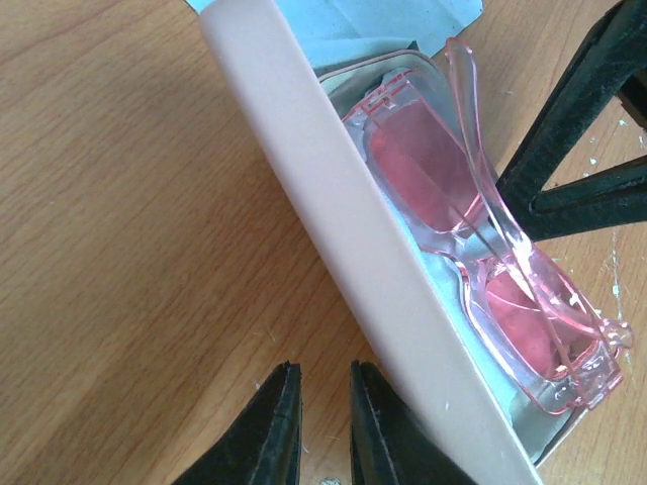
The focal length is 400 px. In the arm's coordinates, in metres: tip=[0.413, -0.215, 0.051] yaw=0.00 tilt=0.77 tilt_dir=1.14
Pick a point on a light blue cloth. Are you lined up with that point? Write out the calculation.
Light blue cloth: at (336, 30)
Where the gripper would land if lowered straight down: (280, 377)
Error right in the picture ≈ 0.019 m
Error up in the picture ≈ 0.141 m
Picture right, in the arm's axes = (cos(yaw), sin(yaw)) = (cos(0.00), sin(0.00)) = (1.000, 0.000)
Picture up, in the arm's axes = (-sin(yaw), cos(yaw)) = (0.000, 1.000)
Move = error right × picture right + error up × picture up = 0.019 × (1.000, 0.000) + 0.141 × (0.000, 1.000) = (0.019, 0.141) m
Goal = tip + move = (0.413, -0.215) + (0.019, 0.141) = (0.432, -0.074) m
Distance to move = √(0.019² + 0.141²) = 0.142 m
Lined up (within 0.02 m)? 0.142 ≥ 0.02, so no
